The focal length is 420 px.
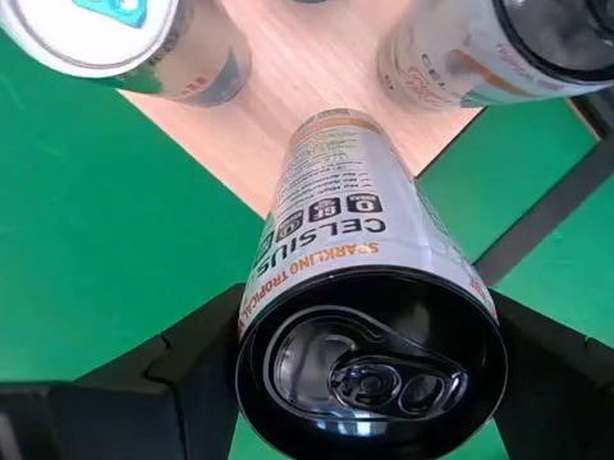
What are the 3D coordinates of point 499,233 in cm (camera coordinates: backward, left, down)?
(-30.6, -14.5, 0.2)

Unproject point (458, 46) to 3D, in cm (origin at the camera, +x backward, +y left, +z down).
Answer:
(-11.8, -4.4, -5.3)

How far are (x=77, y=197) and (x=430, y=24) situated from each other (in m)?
0.269

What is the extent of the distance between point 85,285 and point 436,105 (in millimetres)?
280

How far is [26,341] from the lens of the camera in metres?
0.328

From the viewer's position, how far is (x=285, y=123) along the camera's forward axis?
246mm

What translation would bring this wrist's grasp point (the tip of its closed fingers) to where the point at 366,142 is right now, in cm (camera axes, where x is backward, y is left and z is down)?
(-3.3, -0.6, -4.9)

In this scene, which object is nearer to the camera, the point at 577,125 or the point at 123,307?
the point at 577,125

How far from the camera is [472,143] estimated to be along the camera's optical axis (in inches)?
11.43

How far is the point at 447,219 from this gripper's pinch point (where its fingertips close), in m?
0.216

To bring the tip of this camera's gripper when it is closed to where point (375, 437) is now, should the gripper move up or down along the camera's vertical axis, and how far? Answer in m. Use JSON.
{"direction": "down", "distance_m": 0.023}

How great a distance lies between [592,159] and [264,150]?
0.565 feet

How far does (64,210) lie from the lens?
0.304 m

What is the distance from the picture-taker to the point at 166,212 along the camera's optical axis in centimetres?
30.5

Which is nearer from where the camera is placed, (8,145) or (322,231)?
(322,231)

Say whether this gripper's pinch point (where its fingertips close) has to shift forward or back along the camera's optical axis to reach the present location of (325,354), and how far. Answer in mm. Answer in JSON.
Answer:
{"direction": "back", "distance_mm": 29}

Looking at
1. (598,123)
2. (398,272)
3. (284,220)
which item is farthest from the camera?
(598,123)

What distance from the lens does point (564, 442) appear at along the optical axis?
6.6 centimetres

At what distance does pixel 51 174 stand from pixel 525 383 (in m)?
0.321

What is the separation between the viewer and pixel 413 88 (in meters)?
0.188

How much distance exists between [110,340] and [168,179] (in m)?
0.138

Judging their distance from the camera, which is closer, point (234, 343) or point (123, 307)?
point (234, 343)

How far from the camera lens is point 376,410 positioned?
0.265 ft

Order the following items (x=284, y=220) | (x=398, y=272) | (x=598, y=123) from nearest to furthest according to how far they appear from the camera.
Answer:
(x=398, y=272), (x=284, y=220), (x=598, y=123)

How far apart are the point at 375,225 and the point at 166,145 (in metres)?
0.243

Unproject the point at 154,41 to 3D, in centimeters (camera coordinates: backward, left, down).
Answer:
(-11.8, 4.3, -5.3)

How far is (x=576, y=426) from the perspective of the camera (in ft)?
0.207
